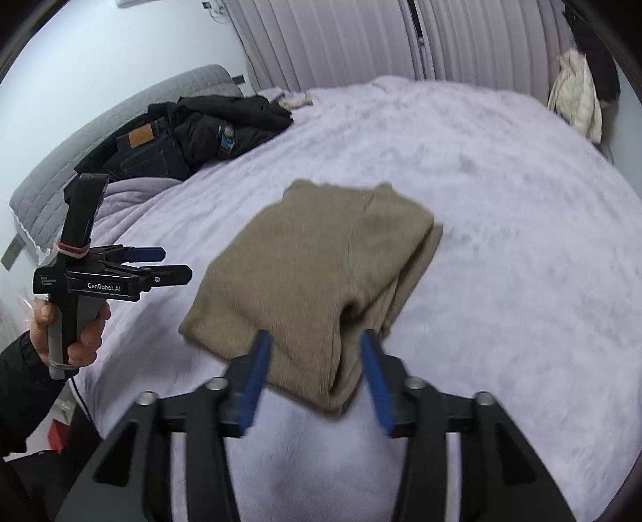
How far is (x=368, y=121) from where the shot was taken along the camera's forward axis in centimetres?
57.0

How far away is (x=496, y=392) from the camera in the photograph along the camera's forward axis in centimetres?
12.5

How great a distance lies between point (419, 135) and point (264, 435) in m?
0.57

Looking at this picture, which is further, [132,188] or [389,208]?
[132,188]

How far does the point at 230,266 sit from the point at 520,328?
11.20 inches

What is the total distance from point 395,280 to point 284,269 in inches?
3.99

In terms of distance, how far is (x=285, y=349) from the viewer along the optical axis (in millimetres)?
181

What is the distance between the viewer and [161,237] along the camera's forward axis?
1.481 ft

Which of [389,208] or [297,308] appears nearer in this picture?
[297,308]

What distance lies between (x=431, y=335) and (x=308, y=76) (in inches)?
80.79

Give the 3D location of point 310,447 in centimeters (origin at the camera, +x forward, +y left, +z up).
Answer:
(14.1, 0.3, -12.1)

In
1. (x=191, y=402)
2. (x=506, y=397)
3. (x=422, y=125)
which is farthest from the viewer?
(x=422, y=125)

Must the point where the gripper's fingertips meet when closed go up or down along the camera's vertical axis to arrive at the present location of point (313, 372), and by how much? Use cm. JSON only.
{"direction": "down", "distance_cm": 3.4}

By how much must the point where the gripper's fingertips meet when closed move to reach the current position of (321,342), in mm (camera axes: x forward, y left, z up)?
(43, -3, -13)

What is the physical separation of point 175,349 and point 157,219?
1.433 feet

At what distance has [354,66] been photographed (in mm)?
1268

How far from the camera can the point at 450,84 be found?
2.608ft

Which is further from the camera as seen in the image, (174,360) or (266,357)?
(174,360)

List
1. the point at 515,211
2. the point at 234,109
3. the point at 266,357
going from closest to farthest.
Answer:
the point at 266,357 < the point at 515,211 < the point at 234,109

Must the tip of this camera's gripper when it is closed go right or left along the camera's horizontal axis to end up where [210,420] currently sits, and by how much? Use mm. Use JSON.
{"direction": "left", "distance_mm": 31}

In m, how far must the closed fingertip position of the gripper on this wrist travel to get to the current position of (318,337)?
0.05

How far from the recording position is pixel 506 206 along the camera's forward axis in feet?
0.79

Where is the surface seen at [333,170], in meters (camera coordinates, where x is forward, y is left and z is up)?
(0.416, -0.034, 0.184)

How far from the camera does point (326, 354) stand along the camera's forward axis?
16.7 cm

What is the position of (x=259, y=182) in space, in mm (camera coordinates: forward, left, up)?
(467, 112, 185)

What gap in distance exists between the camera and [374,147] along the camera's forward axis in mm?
442

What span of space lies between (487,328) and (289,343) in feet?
0.53
